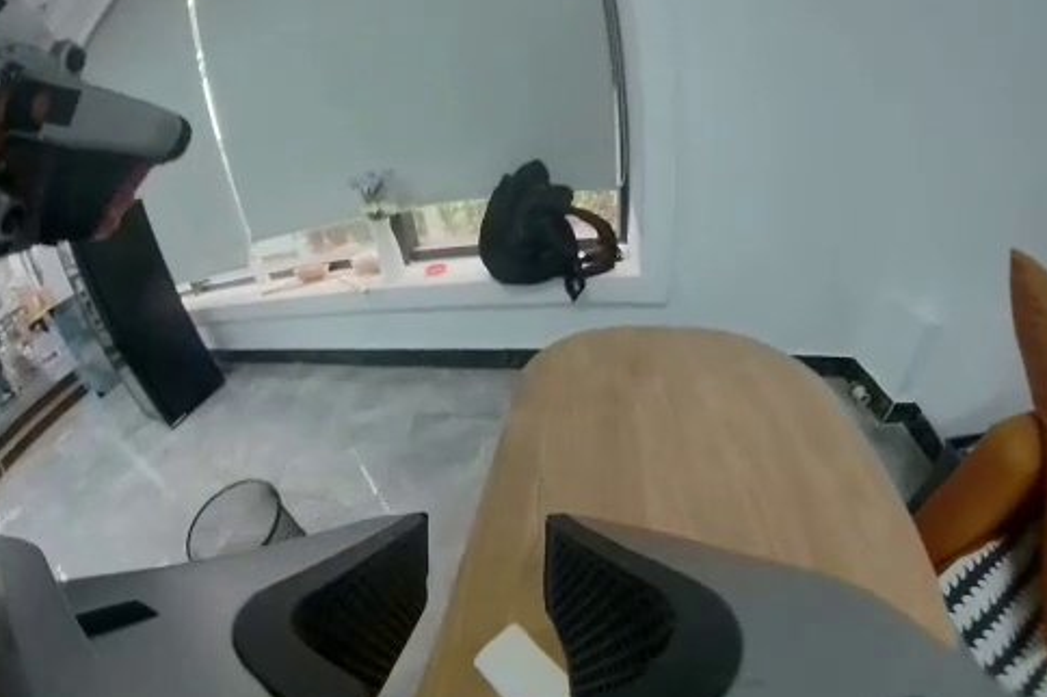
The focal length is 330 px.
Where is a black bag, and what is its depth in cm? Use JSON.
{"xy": [528, 243], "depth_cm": 93.6}
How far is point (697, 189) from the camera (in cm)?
79.7
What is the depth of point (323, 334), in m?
1.44
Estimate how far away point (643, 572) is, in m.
0.07
